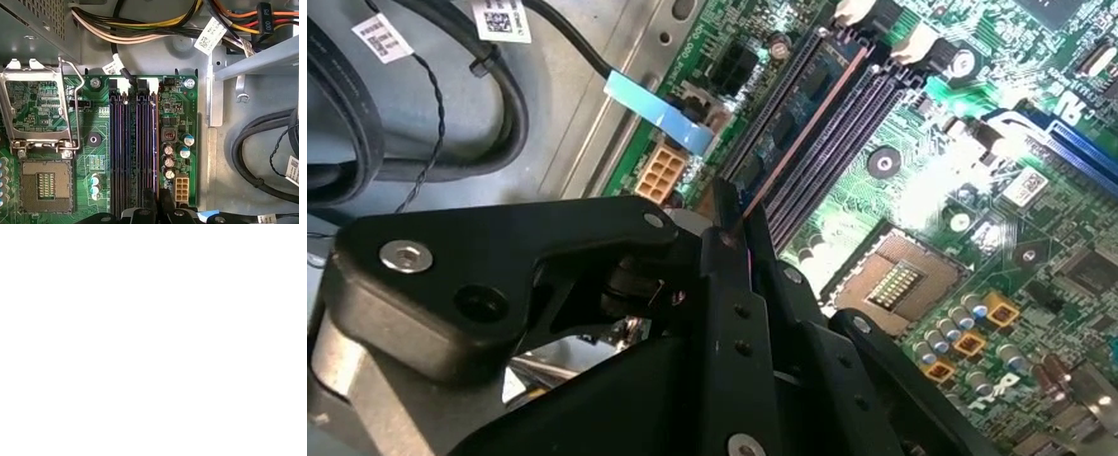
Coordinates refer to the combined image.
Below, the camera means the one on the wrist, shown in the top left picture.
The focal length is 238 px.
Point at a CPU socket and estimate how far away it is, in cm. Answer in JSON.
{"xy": [45, 186], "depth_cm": 18.4}
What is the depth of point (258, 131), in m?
0.188
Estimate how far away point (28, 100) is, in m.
0.180
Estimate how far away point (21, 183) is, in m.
0.182
